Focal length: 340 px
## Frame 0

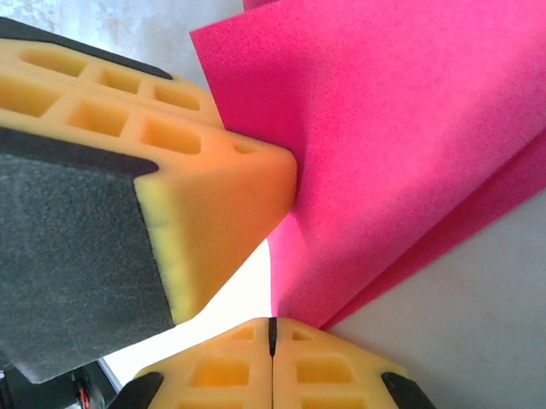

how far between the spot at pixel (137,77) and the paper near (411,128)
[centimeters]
5.9 cm

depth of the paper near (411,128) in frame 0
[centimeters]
5.8 cm

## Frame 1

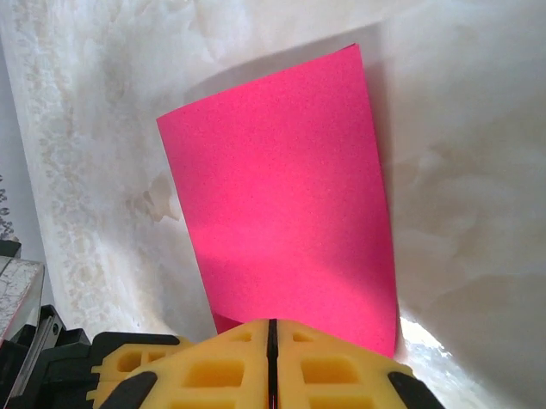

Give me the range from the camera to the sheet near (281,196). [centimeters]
11.6 cm

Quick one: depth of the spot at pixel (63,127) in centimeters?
34.4 cm

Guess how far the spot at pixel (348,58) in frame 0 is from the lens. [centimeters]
6.2 cm

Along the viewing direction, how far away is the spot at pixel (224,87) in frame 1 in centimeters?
13.9 cm

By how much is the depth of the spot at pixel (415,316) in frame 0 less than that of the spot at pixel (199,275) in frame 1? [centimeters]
11.5 cm

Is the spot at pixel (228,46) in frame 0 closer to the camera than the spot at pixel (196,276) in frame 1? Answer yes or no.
yes

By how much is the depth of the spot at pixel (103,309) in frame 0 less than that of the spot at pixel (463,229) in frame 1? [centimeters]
2.3 cm

